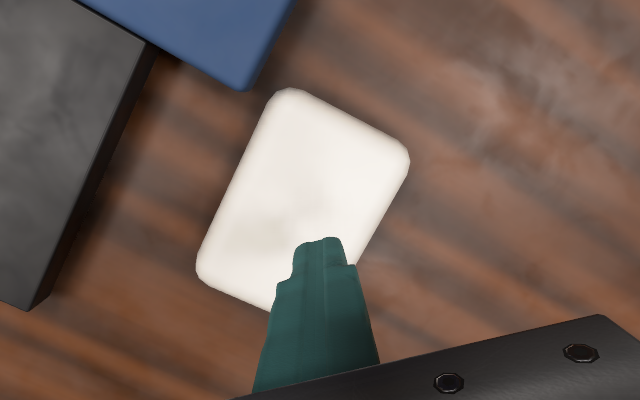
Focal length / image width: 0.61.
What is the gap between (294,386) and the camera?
7.1cm

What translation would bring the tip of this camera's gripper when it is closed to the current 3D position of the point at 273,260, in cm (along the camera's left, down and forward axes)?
(2.8, 0.5, 4.5)

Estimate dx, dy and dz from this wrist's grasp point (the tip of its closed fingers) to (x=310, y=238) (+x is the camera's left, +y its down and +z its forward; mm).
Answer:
(7, -8, 42)

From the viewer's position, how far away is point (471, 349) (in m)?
0.068

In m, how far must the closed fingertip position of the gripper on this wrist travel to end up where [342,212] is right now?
0.046

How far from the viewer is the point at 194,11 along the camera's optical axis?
0.642ft

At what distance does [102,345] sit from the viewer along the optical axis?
0.897 ft

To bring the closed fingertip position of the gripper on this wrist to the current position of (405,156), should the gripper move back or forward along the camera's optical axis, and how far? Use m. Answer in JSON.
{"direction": "forward", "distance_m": 0.037}

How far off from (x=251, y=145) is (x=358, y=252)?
87 mm

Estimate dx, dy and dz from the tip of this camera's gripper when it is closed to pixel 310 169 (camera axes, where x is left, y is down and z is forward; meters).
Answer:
(0.007, -0.046, 0.032)

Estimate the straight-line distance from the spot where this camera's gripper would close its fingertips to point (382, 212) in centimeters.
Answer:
6.1

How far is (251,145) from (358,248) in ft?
0.277

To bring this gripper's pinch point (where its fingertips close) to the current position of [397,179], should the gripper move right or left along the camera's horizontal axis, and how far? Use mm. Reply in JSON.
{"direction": "right", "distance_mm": 42}

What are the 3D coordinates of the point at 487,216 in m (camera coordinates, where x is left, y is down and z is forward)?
(-0.109, 0.011, 0.257)

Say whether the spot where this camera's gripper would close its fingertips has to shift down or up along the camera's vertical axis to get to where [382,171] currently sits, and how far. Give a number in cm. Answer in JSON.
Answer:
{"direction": "up", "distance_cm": 4.5}

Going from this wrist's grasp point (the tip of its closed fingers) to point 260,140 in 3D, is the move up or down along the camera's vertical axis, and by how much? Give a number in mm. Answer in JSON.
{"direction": "up", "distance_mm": 62}

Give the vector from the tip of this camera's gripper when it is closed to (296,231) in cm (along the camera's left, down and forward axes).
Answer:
(1.5, -1.2, 4.1)

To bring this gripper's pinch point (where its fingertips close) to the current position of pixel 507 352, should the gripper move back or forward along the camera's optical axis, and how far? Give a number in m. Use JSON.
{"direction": "back", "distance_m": 0.118}

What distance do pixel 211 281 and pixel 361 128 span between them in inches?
4.86

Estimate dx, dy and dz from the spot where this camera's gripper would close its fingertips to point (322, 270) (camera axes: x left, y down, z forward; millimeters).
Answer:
(0, -4, -38)
